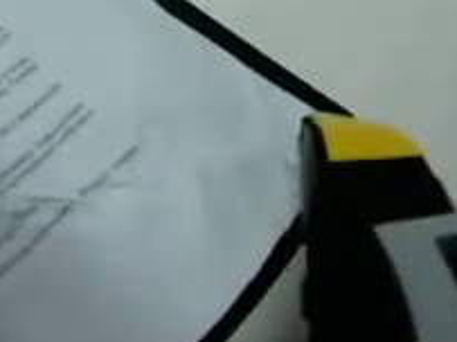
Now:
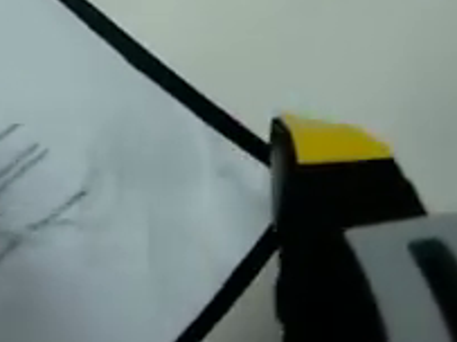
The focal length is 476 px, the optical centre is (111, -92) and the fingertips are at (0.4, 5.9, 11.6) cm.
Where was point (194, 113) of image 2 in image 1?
[243, 63]
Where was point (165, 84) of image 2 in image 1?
[210, 34]
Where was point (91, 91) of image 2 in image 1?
[133, 46]
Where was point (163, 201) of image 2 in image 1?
[216, 154]
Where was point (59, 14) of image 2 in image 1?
out of view
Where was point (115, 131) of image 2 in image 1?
[162, 85]
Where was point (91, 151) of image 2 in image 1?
[138, 108]
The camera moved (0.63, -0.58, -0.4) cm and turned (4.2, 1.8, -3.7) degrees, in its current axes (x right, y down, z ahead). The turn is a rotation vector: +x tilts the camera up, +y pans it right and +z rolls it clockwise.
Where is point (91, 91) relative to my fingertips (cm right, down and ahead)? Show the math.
In image 1: (133, 46)
Lens distortion: too large to triangulate
Depth by eye ≈ 15.4 cm
Right of the camera ≈ -0.7 cm
Down from the camera ≈ 6.3 cm
From the fingertips = (right, down, depth) - fingertips = (-0.7, 6.3, 15.4) - (0.4, 5.9, 11.6) = (-1.1, 0.4, 3.8) cm
Between the fingers? no
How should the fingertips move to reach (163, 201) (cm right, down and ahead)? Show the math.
In image 1: (216, 154)
Lens distortion: too large to triangulate
Depth by eye ≈ 12.4 cm
Right of the camera ≈ 1.6 cm
Down from the camera ≈ 8.9 cm
From the fingertips = (right, down, depth) - fingertips = (1.6, 8.9, 12.4) - (0.4, 5.9, 11.6) = (1.2, 3.0, 0.8) cm
Between the fingers? no
